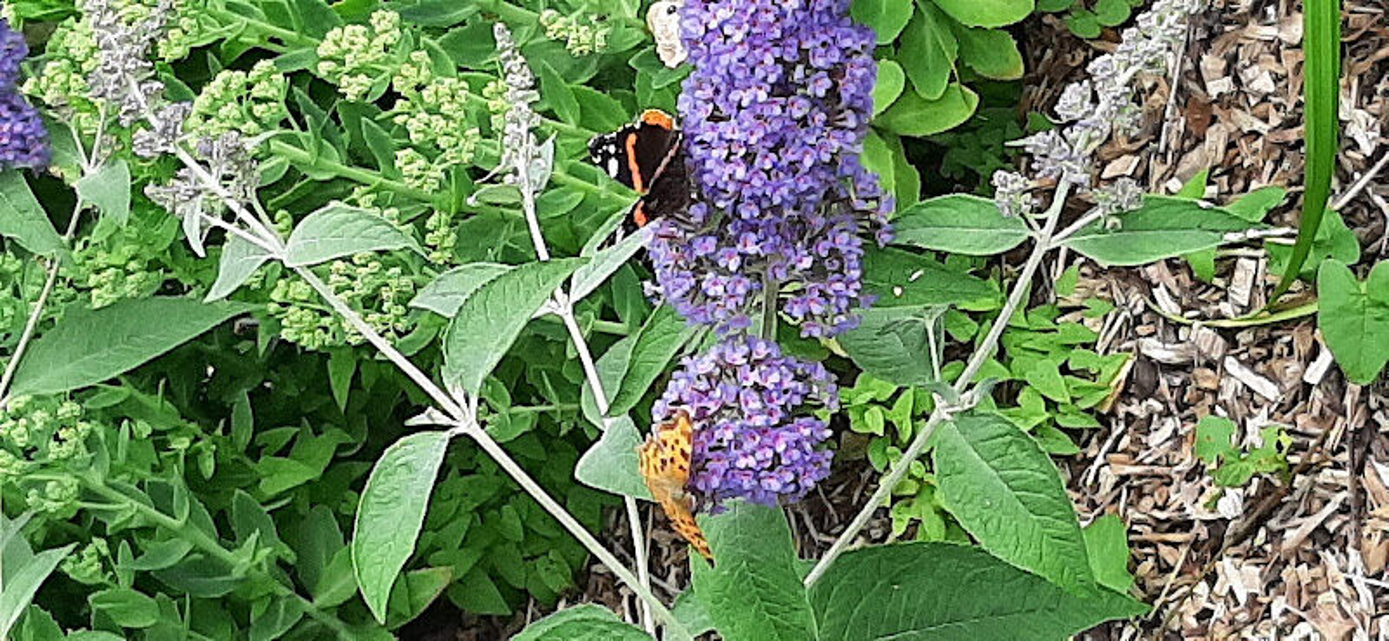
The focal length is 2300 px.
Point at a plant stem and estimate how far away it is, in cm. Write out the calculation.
Location: (589, 370)
Opposite edges: (526, 138), (655, 631)
Span in the image = √((655 − 526)² + (631 − 138)²) = 510 px
Real span ≈ 17.1 cm
Depth = focal length × real span / span in the image = 2300 × 17.1 / 510 = 77.1 cm
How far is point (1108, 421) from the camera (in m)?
1.06
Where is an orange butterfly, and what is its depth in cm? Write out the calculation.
Location: (674, 476)
Opposite edges: (662, 424), (705, 558)
Span in the image = √((705 − 662)² + (558 − 424)²) = 141 px
Real span ≈ 4.1 cm
Depth = focal length × real span / span in the image = 2300 × 4.1 / 141 = 66.9 cm
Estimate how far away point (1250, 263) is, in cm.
102.9
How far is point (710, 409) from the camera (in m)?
0.69
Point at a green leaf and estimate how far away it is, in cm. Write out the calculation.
Location: (113, 341)
Opposite edges: (14, 376), (250, 306)
Span in the image = √((250 − 14)² + (376 − 306)²) = 246 px
Real span ≈ 9.5 cm
Depth = focal length × real span / span in the image = 2300 × 9.5 / 246 = 88.8 cm
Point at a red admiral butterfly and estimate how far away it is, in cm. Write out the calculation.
Location: (646, 165)
Opposite edges: (629, 125), (669, 214)
Span in the image = √((669 − 629)² + (214 − 125)²) = 98 px
Real span ≈ 2.9 cm
Depth = focal length × real span / span in the image = 2300 × 2.9 / 98 = 68.1 cm
